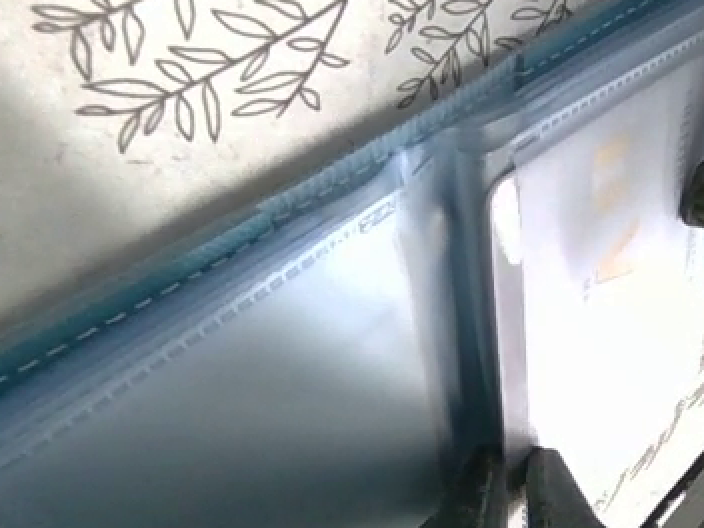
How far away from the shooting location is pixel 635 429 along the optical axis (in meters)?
0.199

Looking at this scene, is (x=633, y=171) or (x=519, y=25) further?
(x=633, y=171)

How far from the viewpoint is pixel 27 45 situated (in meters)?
0.083

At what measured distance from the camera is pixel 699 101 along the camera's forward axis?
0.145 metres

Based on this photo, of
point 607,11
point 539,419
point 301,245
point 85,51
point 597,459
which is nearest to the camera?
point 85,51

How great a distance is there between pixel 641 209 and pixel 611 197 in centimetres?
1.2

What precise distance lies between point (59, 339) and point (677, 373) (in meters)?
0.155

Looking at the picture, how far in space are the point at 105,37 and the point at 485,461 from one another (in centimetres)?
7.9

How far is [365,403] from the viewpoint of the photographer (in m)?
0.123

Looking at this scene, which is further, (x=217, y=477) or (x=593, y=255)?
(x=593, y=255)

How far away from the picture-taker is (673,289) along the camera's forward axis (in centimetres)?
17.4

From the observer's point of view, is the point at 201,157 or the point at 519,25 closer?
the point at 201,157

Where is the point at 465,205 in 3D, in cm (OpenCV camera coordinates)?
(1.6, -0.8, 12.2)

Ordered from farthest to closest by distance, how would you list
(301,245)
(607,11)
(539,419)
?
(539,419), (607,11), (301,245)

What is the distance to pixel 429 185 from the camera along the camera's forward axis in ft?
0.384

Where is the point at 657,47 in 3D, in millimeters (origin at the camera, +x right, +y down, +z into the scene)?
(48, -35, 133)

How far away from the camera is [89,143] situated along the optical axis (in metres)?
0.090

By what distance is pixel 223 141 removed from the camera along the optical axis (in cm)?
9.8

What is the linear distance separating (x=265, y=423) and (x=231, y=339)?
1.4 centimetres

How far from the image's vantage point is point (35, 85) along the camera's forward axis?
0.084 metres

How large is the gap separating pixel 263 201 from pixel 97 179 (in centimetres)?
1.9

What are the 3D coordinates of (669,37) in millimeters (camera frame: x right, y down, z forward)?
(50, -36, 134)

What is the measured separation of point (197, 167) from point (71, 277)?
0.017m
